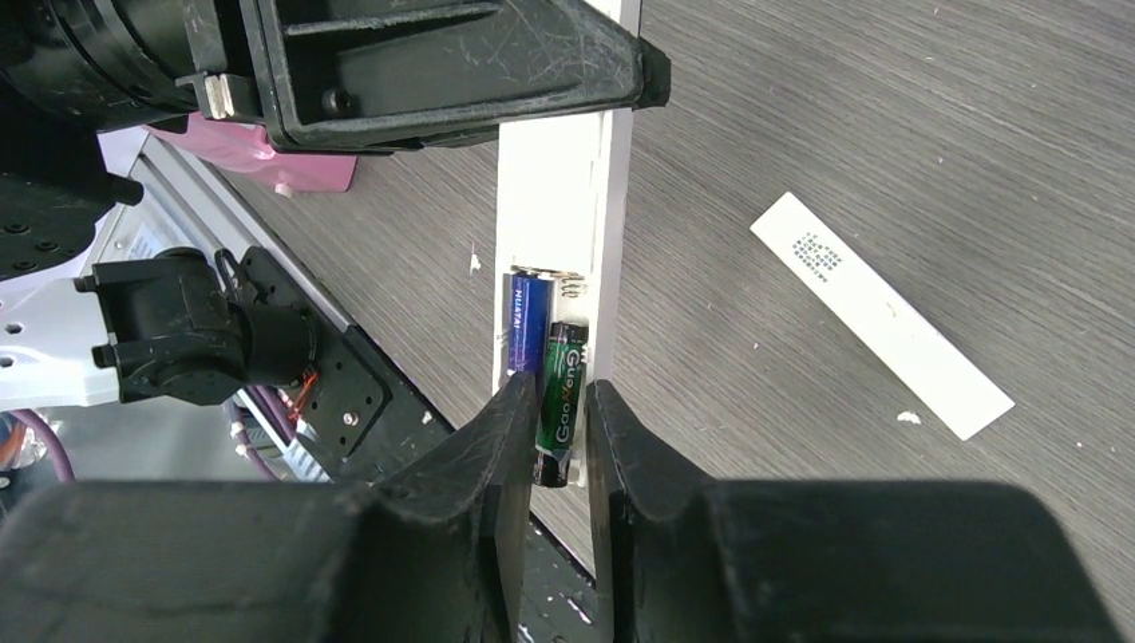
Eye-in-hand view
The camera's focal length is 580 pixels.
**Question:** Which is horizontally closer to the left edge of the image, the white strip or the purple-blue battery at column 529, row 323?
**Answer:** the purple-blue battery

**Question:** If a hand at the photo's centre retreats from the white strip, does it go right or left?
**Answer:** left

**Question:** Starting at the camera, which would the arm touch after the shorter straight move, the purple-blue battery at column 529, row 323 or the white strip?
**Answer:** the purple-blue battery

